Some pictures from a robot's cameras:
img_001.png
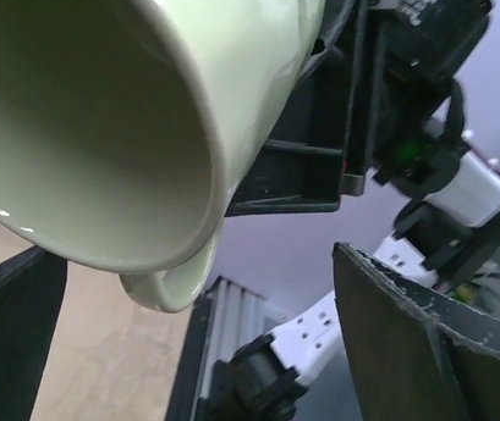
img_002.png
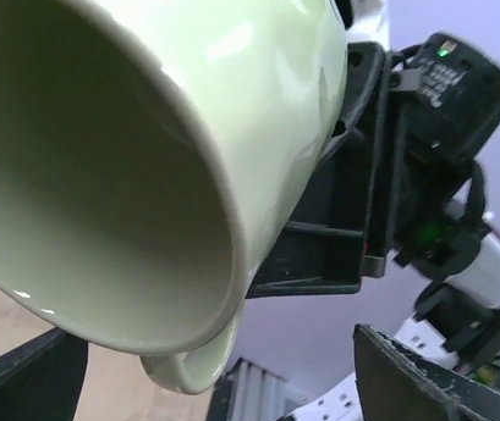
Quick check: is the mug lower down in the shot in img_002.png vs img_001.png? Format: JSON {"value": "yes"}
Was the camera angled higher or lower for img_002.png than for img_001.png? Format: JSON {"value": "higher"}
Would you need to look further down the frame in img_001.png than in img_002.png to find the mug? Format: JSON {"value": "no"}
